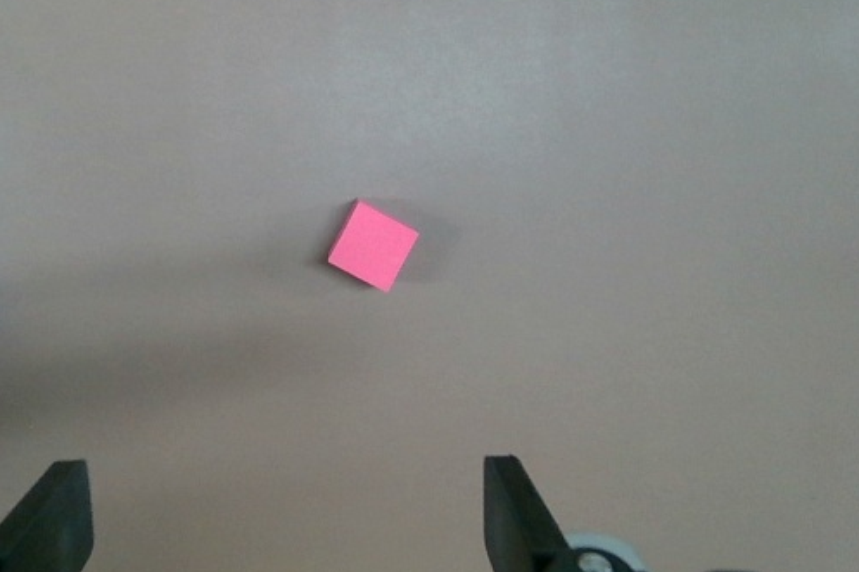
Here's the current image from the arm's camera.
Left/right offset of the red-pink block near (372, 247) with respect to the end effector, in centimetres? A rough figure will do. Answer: right by 5 centimetres
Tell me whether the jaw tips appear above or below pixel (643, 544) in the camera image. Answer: above
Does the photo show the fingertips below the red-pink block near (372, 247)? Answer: yes
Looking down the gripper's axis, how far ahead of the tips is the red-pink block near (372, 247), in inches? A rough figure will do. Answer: 17 inches
